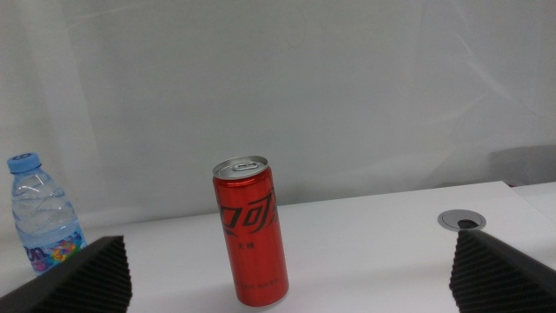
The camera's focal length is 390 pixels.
Q1. If the image were mistakenly rotated a full 360 degrees, which side of centre would the blue-capped bottle @ [42, 217] land on, left or right?
A1. left

Q2. Suppose the robot wants the blue-capped bottle @ [42, 217] dead centre in its view. Should it rotate the camera right or left?
A2. left

